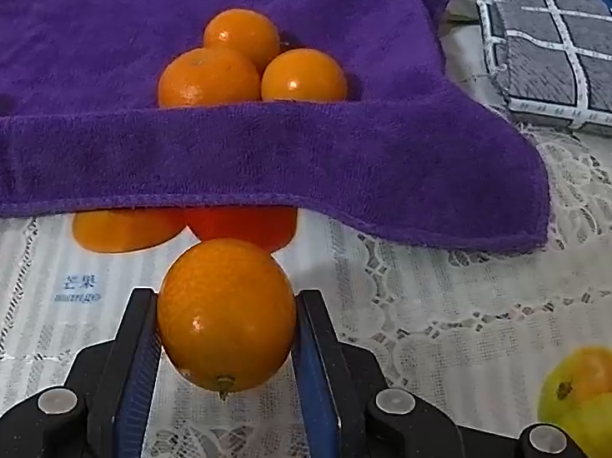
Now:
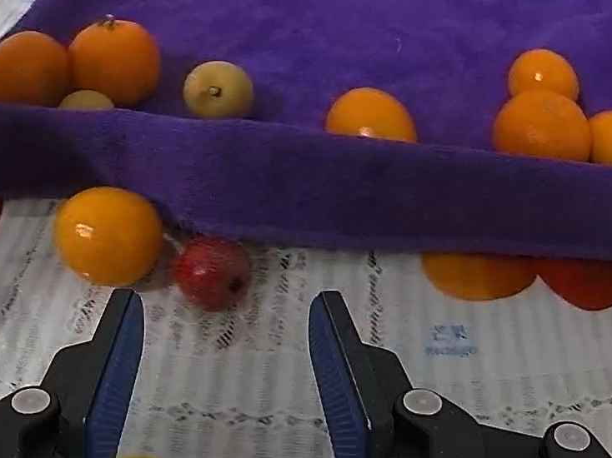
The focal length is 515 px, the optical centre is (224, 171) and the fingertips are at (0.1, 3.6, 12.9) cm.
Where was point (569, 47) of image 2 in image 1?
[298, 0]
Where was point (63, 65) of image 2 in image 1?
out of view
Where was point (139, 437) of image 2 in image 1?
out of view
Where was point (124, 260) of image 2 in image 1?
out of view
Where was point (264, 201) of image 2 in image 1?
out of view
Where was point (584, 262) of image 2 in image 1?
[242, 208]
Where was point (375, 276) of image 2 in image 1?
[31, 236]
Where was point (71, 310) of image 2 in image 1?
out of view
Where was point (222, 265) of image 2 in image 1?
out of view
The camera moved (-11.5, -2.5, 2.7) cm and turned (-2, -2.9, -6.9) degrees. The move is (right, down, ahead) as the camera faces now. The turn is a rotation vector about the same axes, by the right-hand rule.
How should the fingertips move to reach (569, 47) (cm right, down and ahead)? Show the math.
Same point in image 1: (298, 0)
Lens distortion: too large to triangulate
Depth ~ 21.2 cm
Right of the camera ~ 17.4 cm
Down from the camera ~ -6.3 cm
Offset = (right, down, depth) - fingertips = (17.4, -6.3, 21.2) - (0.1, 3.6, 12.9) = (17.3, -9.9, 8.3) cm
Between the fingers? no
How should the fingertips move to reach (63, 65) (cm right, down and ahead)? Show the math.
Same point in image 1: out of view, so can't triangulate
Depth ~ 20.8 cm
Right of the camera ~ -6.8 cm
Down from the camera ~ -4.5 cm
Offset = (right, down, depth) - fingertips = (-6.8, -4.5, 20.8) - (0.1, 3.6, 12.9) = (-6.9, -8.1, 7.9) cm
Between the fingers? no
